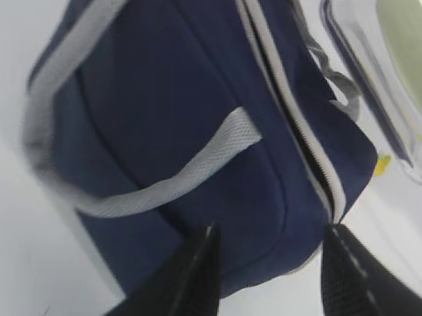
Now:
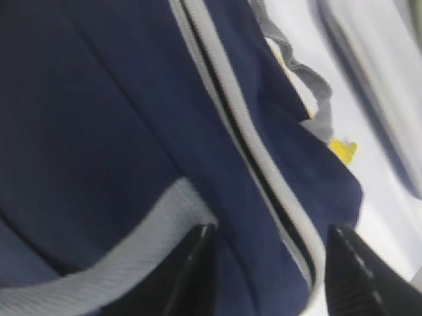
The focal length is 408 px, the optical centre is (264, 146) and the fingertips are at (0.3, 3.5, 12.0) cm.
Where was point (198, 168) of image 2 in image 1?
[250, 104]
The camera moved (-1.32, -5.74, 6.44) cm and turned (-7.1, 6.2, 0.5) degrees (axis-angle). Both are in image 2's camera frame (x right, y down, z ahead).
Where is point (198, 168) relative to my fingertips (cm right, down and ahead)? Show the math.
Match in image 1: (250, 104)
Lens distortion: small
Without the rotation = (250, 104) rotated by (7.1, -6.2, -0.5) degrees = (204, 52)
Parallax in y = 52 - 168 = -116 px
Pixels from centre = 52 - 146 = -94 px
Depth = (focal length · move down - pixels from centre · move ahead) / parallax = (408 · (-5.74) - (-94) · 6.44) / (-116) = (-2341.92 - (-605.36)) / (-116) = -1736.56 / (-116) = 15.0 cm
Right of the camera = (x - centre x) · depth / focal length = (198 - 264) · 15.0 / 408 = -2.4 cm
Down from the camera = (y - centre y) · depth / focal length = (168 - 146) · 15.0 / 408 = 0.8 cm
From the fingertips = (right, down, depth) - fingertips = (-2.4, 0.8, 15.0) - (0.3, 3.5, 12.0) = (-2.7, -2.7, 3.0) cm
Between the fingers? no
